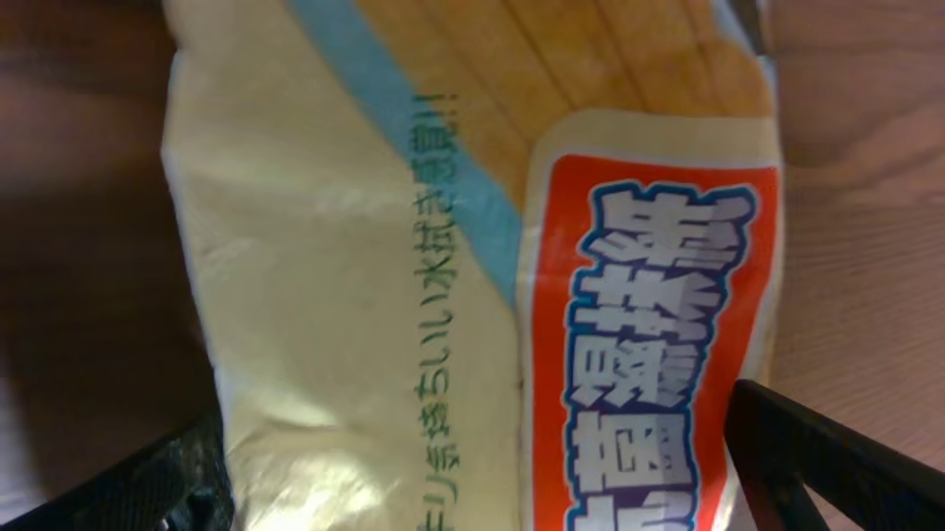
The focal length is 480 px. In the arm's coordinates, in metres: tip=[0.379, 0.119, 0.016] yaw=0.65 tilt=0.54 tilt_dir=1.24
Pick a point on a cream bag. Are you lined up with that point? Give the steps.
Cream bag: pixel (369, 295)
Going straight down, the gripper lands at: (456, 428)
Offset right in the image: about -0.014 m
Offset up in the image: about 0.027 m
Image right, in the arm's axes = (cos(yaw), sin(yaw)) = (cos(0.65), sin(0.65)) = (0.796, 0.605)
Image up, in the arm's axes = (-sin(yaw), cos(yaw)) = (-0.605, 0.796)
Move = offset right * image right + offset up * image up = -0.014 * (0.796, 0.605) + 0.027 * (-0.605, 0.796) = (-0.027, 0.013) m
Goal = tip + move = (0.379, 0.119) + (-0.027, 0.013) = (0.352, 0.132) m
Length of the move = sqrt((-0.027)^2 + 0.013^2) = 0.030 m
Lined up (within 0.02 m)? 0.030 >= 0.02, so no
